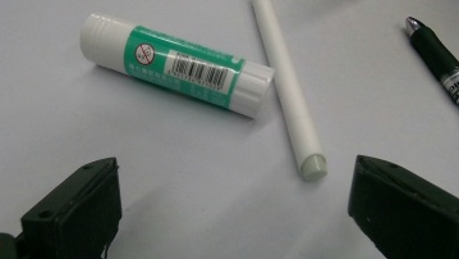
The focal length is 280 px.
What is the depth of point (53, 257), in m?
0.058
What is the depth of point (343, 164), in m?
0.131
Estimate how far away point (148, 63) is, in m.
0.134
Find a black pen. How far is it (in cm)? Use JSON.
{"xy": [458, 81], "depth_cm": 15.4}
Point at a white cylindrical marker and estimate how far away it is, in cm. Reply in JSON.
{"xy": [304, 144], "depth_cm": 12.4}
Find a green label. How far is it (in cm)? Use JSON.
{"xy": [168, 60], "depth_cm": 13.1}
